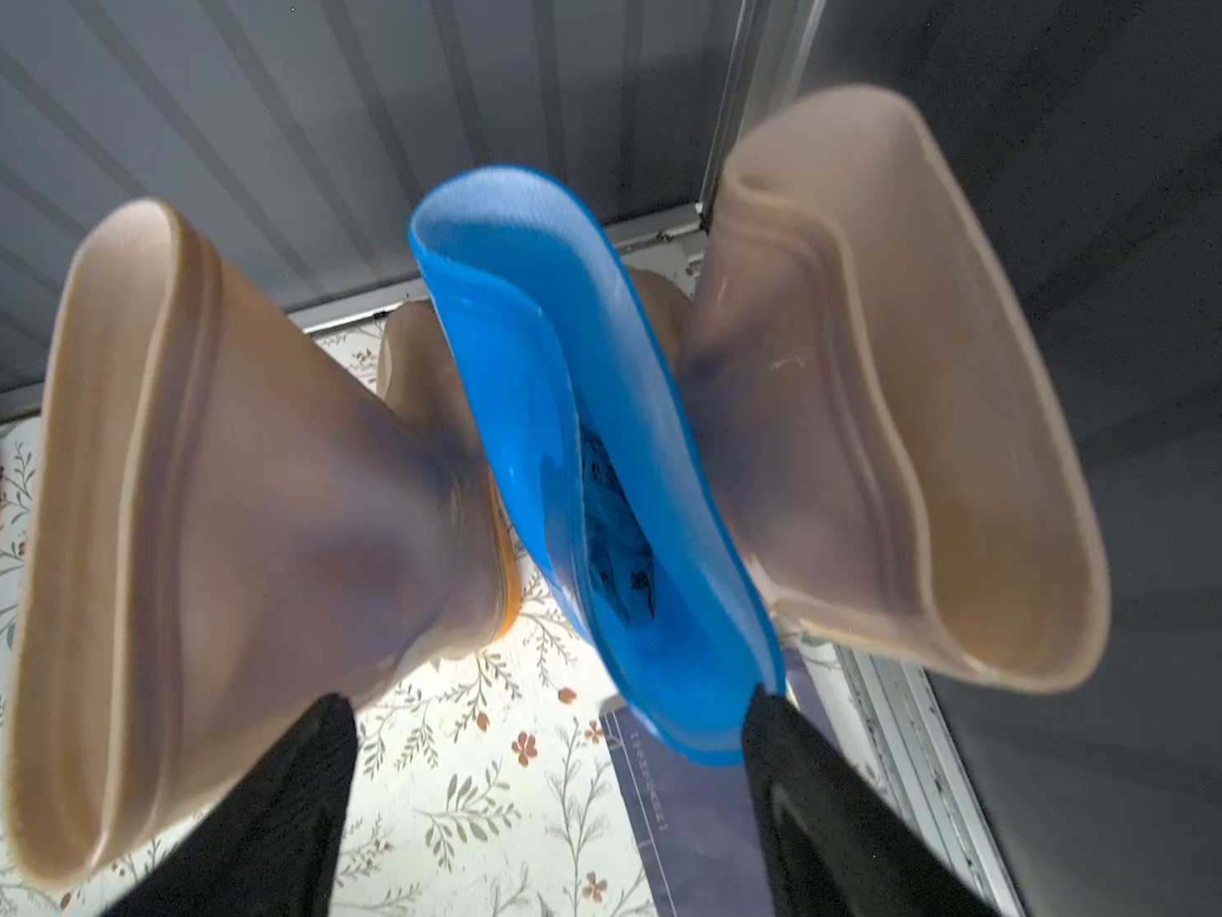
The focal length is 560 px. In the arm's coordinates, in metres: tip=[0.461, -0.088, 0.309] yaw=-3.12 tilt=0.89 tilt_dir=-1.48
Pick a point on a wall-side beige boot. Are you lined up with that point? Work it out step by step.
Wall-side beige boot: pixel (860, 375)
Where the gripper would land, going straight down: (595, 694)
Offset right in the image ≈ 0.074 m
Offset up in the image ≈ 0.072 m
Image right, in the arm's axes = (cos(yaw), sin(yaw)) = (cos(-3.12), sin(-3.12)) = (-1.000, -0.022)
Image up, in the arm's axes = (-sin(yaw), cos(yaw)) = (0.022, -1.000)
Move = offset right * image right + offset up * image up = 0.074 * (-1.000, -0.022) + 0.072 * (0.022, -1.000) = (-0.072, -0.074) m
Target = tip + move = (0.461, -0.088) + (-0.072, -0.074) = (0.389, -0.162) m
Distance to move = sqrt((-0.072)^2 + (-0.074)^2) = 0.103 m
Lined up (within 0.02 m)? 0.103 >= 0.02, so no
